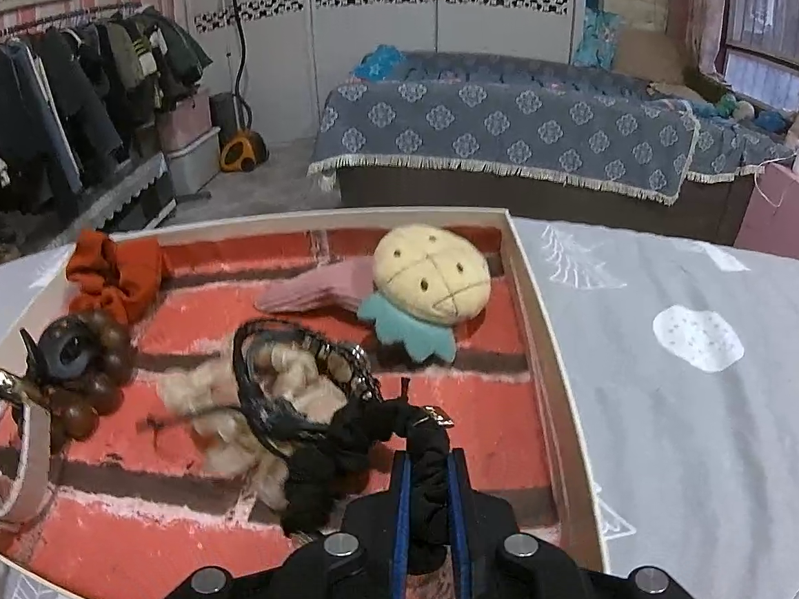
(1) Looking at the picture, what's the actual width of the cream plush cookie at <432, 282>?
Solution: 5.5 centimetres.
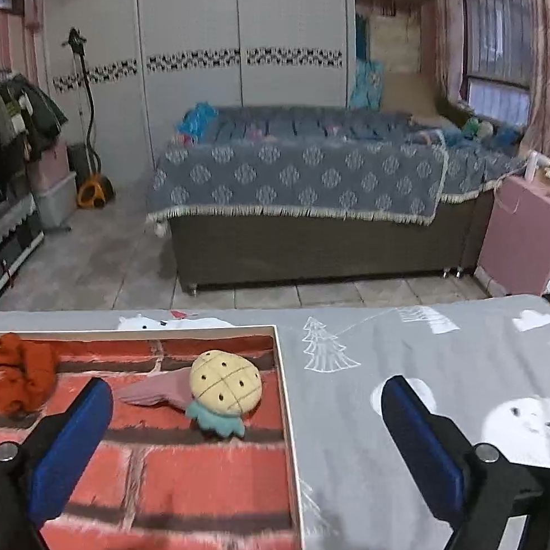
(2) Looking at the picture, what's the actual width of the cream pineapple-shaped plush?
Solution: 5.7 centimetres.
